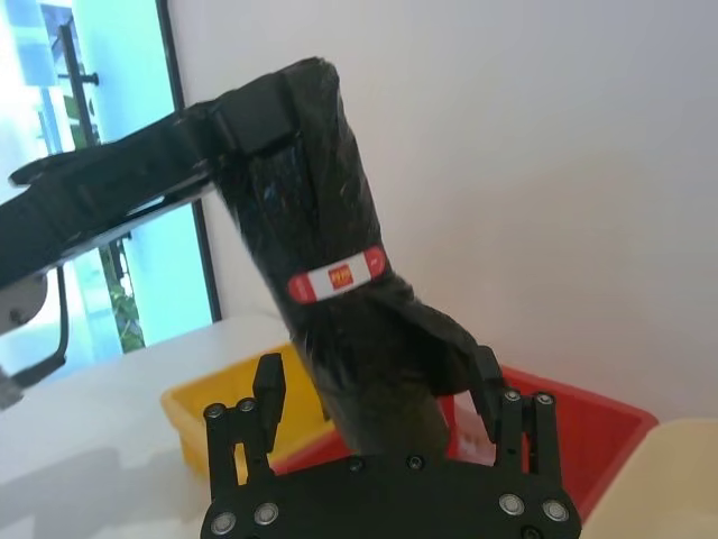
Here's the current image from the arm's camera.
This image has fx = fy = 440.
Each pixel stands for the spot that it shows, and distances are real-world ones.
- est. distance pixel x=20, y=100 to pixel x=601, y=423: 240.9 centimetres
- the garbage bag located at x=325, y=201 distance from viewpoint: 14.8 centimetres
